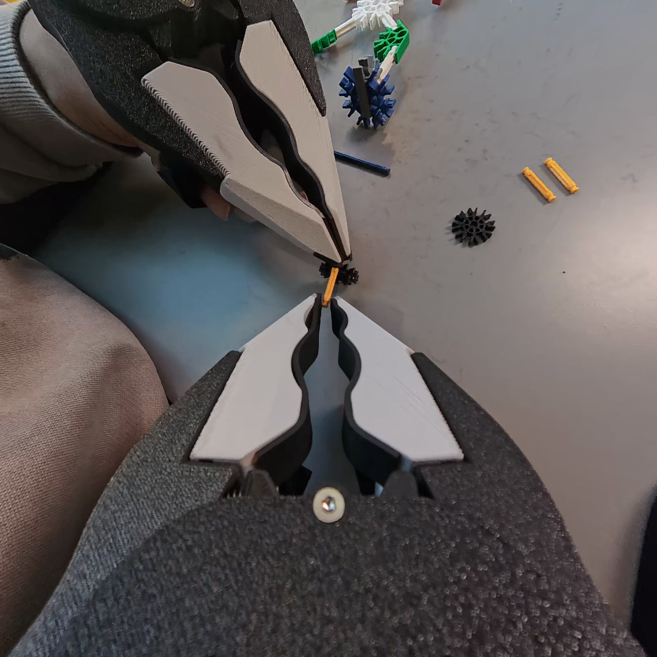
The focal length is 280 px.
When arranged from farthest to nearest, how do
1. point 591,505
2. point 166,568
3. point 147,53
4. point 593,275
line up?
point 593,275
point 591,505
point 147,53
point 166,568

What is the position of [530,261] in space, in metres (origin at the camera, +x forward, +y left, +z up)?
(0.153, -0.112, 0.037)

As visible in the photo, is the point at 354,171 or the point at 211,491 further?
the point at 354,171

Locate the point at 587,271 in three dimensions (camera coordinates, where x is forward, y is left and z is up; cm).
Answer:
(14.6, -13.7, 3.0)

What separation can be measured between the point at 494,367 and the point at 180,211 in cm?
23.6

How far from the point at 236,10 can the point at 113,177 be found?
7.44 inches

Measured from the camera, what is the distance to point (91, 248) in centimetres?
21.6

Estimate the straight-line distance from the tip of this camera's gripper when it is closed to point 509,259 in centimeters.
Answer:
10.5

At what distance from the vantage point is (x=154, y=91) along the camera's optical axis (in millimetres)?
100

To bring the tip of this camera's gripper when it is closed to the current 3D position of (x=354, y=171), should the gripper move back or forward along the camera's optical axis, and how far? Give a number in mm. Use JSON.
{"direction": "forward", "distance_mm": 37}

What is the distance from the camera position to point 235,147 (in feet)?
0.369

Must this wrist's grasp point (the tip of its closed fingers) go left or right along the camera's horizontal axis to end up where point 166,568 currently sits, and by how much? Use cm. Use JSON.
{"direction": "left", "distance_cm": 2.6}

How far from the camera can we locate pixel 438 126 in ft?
0.610

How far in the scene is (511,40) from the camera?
192mm

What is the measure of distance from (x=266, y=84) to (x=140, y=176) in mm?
170

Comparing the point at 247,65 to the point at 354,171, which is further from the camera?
the point at 354,171

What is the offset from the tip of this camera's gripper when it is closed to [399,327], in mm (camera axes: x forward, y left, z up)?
(5, -41, -14)

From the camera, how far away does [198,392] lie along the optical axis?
0.264 ft

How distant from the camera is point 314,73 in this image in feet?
0.410

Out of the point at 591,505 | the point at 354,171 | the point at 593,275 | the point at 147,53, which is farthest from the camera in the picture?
the point at 354,171

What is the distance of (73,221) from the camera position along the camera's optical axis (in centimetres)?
22.7

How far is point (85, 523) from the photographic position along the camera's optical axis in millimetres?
109

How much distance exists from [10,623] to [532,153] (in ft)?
0.997

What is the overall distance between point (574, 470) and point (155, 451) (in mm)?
169

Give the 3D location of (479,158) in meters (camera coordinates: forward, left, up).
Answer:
(0.174, -0.095, 0.107)

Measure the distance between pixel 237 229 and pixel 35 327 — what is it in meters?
0.122

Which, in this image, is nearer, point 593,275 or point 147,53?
point 147,53
